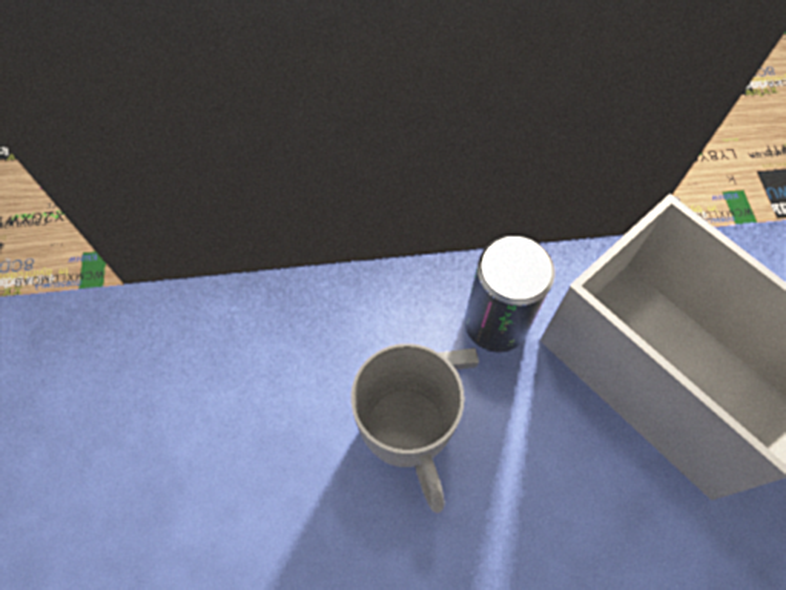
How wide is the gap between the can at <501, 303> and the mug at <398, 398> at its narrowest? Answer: 6 centimeters
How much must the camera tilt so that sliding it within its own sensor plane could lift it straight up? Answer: 64°
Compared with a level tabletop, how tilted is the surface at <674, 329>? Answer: 0°
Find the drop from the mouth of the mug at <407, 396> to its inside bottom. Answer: 10 centimeters
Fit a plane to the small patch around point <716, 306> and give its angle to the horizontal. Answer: 90°
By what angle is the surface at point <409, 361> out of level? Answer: 87°
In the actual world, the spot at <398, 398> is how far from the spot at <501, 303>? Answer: 15 centimeters
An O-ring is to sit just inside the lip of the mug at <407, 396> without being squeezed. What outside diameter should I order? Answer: 9 centimeters
